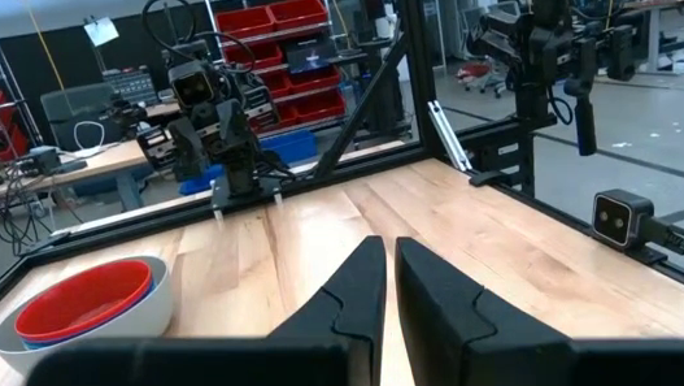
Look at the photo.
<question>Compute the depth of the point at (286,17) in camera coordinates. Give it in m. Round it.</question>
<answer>about 3.9 metres</answer>
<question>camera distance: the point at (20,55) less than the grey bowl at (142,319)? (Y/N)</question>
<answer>N</answer>
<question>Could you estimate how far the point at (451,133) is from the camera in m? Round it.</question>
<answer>about 0.8 metres</answer>
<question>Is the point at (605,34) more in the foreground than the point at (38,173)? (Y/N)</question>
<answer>Y</answer>
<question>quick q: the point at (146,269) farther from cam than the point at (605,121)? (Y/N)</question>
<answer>N</answer>
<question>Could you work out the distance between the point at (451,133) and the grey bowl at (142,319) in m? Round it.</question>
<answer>about 0.6 metres</answer>
